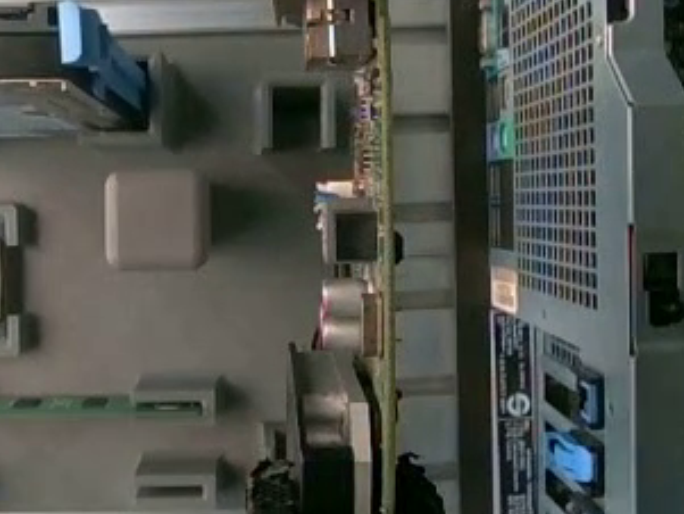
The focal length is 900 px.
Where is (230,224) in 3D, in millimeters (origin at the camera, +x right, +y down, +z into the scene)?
(-50, -15, 398)

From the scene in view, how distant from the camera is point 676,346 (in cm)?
24.5

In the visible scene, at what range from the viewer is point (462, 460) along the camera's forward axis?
1.327 ft

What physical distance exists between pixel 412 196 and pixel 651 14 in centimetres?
16.8

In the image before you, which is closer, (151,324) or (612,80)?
(612,80)

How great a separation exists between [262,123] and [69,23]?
0.449 ft

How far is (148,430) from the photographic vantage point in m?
0.398

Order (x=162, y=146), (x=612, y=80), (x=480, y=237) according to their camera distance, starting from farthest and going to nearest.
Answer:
(x=480, y=237), (x=162, y=146), (x=612, y=80)

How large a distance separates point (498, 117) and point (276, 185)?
0.332ft

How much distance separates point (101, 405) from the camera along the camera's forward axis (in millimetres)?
381

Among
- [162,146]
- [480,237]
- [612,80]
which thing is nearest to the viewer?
[612,80]

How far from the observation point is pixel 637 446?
0.246 m

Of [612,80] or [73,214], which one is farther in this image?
[73,214]

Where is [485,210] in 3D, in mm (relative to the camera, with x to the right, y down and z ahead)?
(62, -20, 392)

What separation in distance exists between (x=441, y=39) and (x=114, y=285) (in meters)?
0.183

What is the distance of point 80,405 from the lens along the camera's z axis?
14.98 inches

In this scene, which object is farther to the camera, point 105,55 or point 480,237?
point 480,237

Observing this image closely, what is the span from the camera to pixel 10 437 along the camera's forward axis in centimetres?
39.4

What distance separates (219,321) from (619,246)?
0.659 ft

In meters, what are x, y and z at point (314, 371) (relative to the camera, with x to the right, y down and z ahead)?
(-0.005, 0.020, 0.153)

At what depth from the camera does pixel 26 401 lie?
15.01 inches

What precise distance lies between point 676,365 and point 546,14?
13.2 centimetres

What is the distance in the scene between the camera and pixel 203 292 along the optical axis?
398 mm
